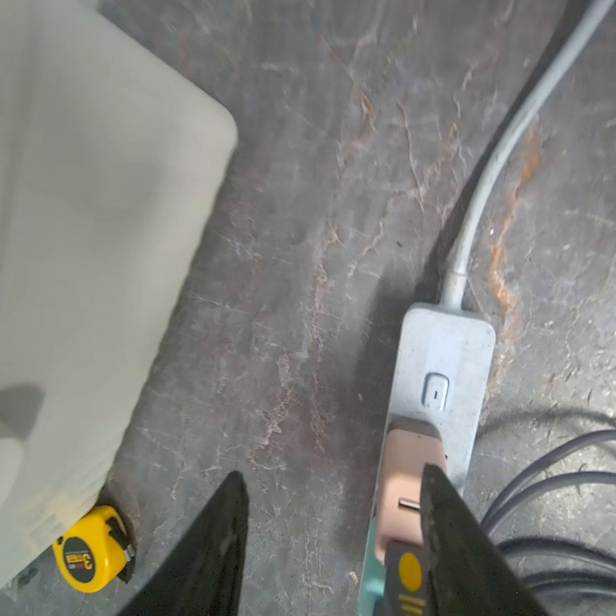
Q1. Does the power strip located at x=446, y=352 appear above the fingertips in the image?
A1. Yes.

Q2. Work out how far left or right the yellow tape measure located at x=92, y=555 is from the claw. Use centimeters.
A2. That's 18.2 centimeters to the left.

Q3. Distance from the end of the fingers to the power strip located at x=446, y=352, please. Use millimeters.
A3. About 97 millimeters straight-line.

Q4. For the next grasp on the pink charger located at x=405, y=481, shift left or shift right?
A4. I'm going with right.

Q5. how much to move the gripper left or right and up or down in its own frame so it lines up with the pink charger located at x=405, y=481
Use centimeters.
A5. Move the gripper 3.0 centimeters to the right and 3.5 centimeters down.

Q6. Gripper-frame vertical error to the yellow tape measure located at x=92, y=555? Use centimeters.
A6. Shift 19.5 centimeters down.

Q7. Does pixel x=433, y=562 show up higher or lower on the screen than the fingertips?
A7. In the image, pixel x=433, y=562 appears lower than the fingertips.

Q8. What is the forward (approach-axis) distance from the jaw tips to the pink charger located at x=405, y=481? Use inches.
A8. That'd be 1.2 inches.

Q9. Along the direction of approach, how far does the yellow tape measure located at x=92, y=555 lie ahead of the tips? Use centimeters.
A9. 8.9 centimeters more.

